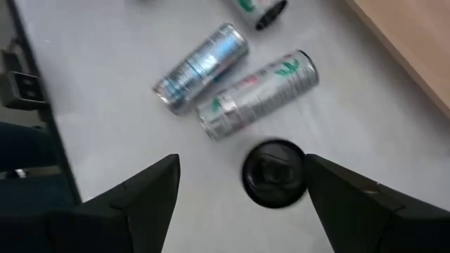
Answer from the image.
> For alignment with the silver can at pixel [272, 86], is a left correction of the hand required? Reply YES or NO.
NO
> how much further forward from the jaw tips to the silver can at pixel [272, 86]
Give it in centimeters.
18.2 centimeters
